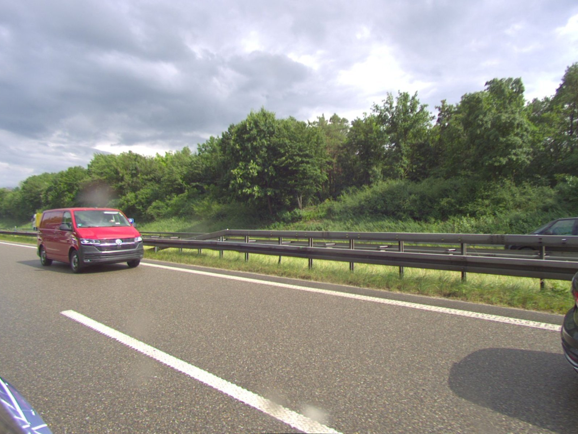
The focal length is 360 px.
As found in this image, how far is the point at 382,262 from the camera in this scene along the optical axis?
797 centimetres

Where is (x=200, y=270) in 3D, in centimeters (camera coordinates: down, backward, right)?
(168, -1169, -285)

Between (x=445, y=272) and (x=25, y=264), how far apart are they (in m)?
14.3

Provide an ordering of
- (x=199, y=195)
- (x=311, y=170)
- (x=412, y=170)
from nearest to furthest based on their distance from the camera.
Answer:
(x=311, y=170) → (x=412, y=170) → (x=199, y=195)

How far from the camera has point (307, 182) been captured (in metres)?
44.1

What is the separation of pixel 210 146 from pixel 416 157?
135 feet

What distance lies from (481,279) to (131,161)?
83.6 metres

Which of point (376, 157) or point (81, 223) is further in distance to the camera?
point (376, 157)

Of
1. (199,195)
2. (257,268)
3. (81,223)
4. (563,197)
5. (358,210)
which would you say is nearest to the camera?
(257,268)

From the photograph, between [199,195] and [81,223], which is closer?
[81,223]

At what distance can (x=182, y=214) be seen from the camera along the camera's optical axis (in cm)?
6321

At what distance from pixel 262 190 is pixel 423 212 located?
20.9 meters

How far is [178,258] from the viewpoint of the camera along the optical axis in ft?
42.8

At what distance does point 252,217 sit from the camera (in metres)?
50.5

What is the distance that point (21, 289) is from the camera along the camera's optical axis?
8149 millimetres

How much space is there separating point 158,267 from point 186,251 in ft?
7.55

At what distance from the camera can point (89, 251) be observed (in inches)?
445

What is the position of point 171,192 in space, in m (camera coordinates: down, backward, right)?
(-4.69, -71.30, -23.09)

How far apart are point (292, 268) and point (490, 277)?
469 centimetres

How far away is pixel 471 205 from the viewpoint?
1220 inches

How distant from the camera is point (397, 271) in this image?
8.95 metres

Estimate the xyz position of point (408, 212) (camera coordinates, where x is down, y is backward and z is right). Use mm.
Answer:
(-415, -34376, 11506)

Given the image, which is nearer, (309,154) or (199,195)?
(309,154)
